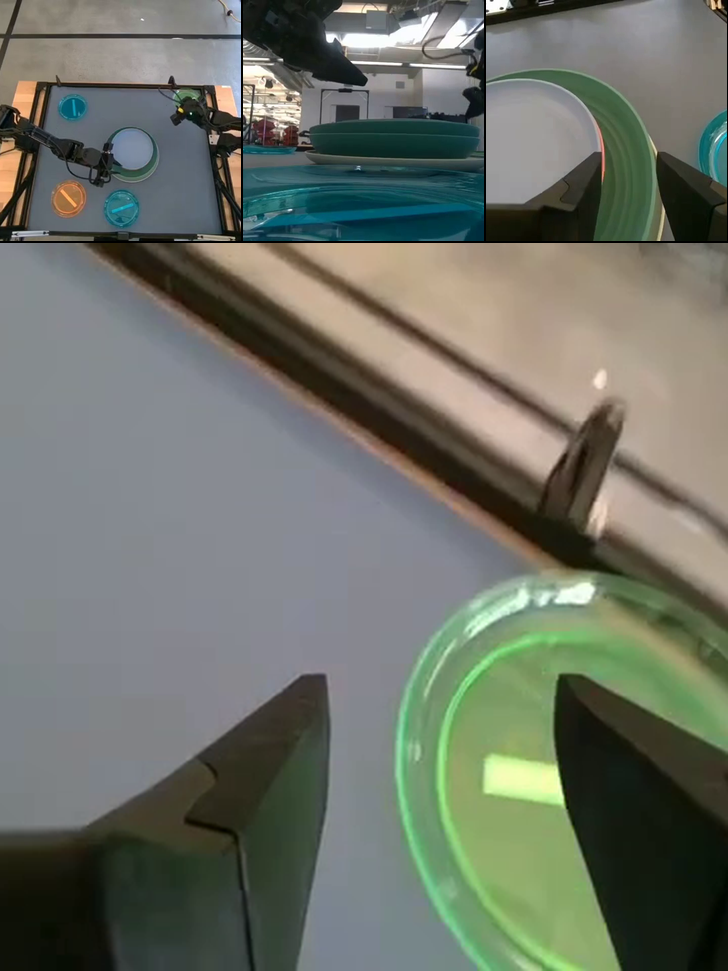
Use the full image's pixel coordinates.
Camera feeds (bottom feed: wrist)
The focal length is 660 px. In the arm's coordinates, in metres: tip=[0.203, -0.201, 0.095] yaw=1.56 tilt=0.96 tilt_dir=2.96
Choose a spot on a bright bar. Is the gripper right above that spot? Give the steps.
Bright bar: at (520, 778)
Spot straight below the gripper: (333, 857)
Offset right in the picture: about 0.063 m
Offset up in the picture: about 0.029 m
Picture right, in the arm's axes = (cos(yaw), sin(yaw)) = (cos(1.56), sin(1.56)) = (0.011, 1.000)
Picture up, in the arm's axes = (-sin(yaw), cos(yaw)) = (-1.000, 0.011)
Move = offset right * picture right + offset up * picture up = 0.063 * (0.011, 1.000) + 0.029 * (-1.000, 0.011) = (-0.028, 0.063) m
Goal = tip + move = (0.203, -0.201) + (-0.028, 0.063) = (0.175, -0.138) m
Distance to move = sqrt((-0.028)^2 + 0.063^2) = 0.069 m
Lined up (within 0.02 m)? 0.069 >= 0.02, so no
